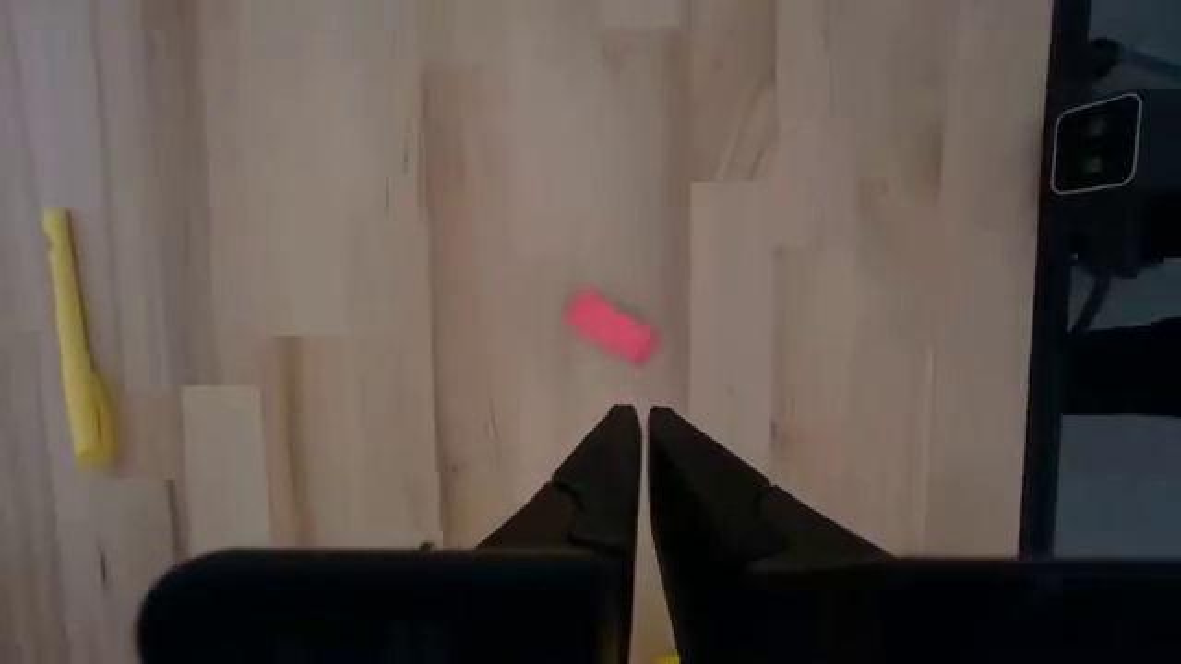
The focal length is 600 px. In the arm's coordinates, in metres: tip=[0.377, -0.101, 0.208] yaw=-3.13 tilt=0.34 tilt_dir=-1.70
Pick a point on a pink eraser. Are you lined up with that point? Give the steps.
Pink eraser: at (624, 334)
Spot straight below the gripper: (595, 366)
Error right in the image ≈ 0.016 m
Error up in the image ≈ 0.018 m
Image right, in the arm's axes = (cos(yaw), sin(yaw)) = (cos(-3.13), sin(-3.13)) = (-1.000, -0.012)
Image up, in the arm's axes = (-sin(yaw), cos(yaw)) = (0.012, -1.000)
Move = error right × image right + error up × image up = 0.016 × (-1.000, -0.012) + 0.018 × (0.012, -1.000) = (-0.016, -0.018) m
New position = tip + move = (0.377, -0.101) + (-0.016, -0.018) = (0.361, -0.119) m
Distance to move = √((-0.016)² + (-0.018)²) = 0.024 m
Lined up (within 0.02 m)? 0.024 ≥ 0.02, so no
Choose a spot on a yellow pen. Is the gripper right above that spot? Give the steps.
Yellow pen: at (87, 404)
Spot straight below the gripper: (595, 366)
Error right in the image ≈ -0.263 m
Error up in the image ≈ -0.018 m
Image right, in the arm's axes = (cos(yaw), sin(yaw)) = (cos(-3.13), sin(-3.13)) = (-1.000, -0.012)
Image up, in the arm's axes = (-sin(yaw), cos(yaw)) = (0.012, -1.000)
Move = error right × image right + error up × image up = -0.263 × (-1.000, -0.012) + (-0.018) × (0.012, -1.000) = (0.263, 0.021) m
New position = tip + move = (0.377, -0.101) + (0.263, 0.021) = (0.640, -0.080) m
Distance to move = √(0.263² + 0.021²) = 0.264 m
Lined up (within 0.02 m)? 0.264 ≥ 0.02, so no
